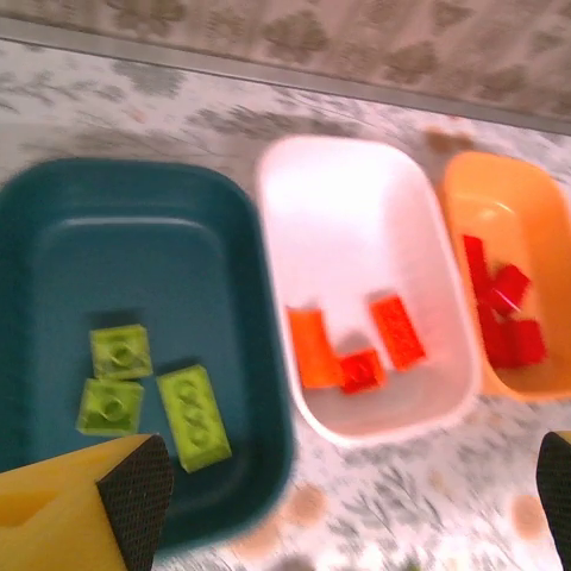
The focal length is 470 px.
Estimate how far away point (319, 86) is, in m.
0.502
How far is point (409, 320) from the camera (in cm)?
42.2
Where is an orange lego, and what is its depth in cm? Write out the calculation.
Location: (400, 338)
Opposite edges: (382, 299), (412, 365)
Size in the image = √((412 − 382)² + (365 − 299)²) = 72 px
True size ≈ 6.5 cm
Depth = focal length × true size / size in the image = 470 × 6.5 / 72 = 42.4 cm
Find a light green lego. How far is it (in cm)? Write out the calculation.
Location: (201, 440)
Opposite edges: (179, 371), (208, 464)
Size in the image = √((208 − 179)² + (464 − 371)²) = 97 px
True size ≈ 6.7 cm
Depth = focal length × true size / size in the image = 470 × 6.7 / 97 = 32.5 cm
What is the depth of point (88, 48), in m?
0.399
